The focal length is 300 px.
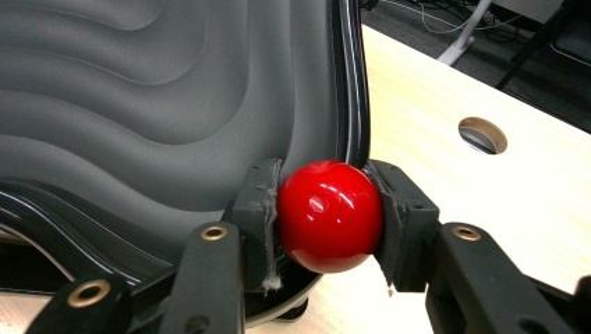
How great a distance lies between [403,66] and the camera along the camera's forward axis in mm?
359

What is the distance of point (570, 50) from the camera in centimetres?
83.7

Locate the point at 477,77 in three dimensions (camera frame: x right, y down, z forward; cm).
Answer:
(83.9, -41.3, 138.4)

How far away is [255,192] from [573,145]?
0.377 meters

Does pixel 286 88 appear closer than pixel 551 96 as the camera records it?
Yes

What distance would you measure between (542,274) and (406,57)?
26.3 centimetres

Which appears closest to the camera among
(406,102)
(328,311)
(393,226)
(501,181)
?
(393,226)

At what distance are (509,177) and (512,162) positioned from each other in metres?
0.021

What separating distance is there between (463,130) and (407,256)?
0.292 meters

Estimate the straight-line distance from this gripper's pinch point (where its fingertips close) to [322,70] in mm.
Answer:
66

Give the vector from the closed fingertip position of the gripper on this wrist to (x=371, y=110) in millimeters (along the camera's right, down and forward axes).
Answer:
(70, -64, 200)

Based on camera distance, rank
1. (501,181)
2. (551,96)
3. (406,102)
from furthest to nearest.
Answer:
(551,96), (406,102), (501,181)

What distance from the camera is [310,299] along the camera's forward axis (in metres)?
0.203

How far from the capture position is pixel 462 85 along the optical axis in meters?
0.349

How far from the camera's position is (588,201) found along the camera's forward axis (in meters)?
0.273

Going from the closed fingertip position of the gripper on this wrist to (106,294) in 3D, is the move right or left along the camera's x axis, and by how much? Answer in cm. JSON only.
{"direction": "left", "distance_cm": 4.4}

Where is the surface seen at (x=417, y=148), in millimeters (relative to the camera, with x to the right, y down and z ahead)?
(117, -18, 289)

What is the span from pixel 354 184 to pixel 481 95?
0.332 metres

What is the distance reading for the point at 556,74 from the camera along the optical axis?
4.751 feet

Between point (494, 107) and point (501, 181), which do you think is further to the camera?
point (494, 107)

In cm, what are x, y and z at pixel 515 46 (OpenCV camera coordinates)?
(113.7, -62.2, 155.3)

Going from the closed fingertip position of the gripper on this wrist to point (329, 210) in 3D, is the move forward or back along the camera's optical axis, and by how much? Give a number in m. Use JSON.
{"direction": "back", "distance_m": 0.030}

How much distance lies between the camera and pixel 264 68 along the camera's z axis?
0.530 ft

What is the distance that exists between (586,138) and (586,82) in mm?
1589

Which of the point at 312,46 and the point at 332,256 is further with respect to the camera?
the point at 312,46

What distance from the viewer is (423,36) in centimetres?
154.0

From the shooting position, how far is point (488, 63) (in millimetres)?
1450
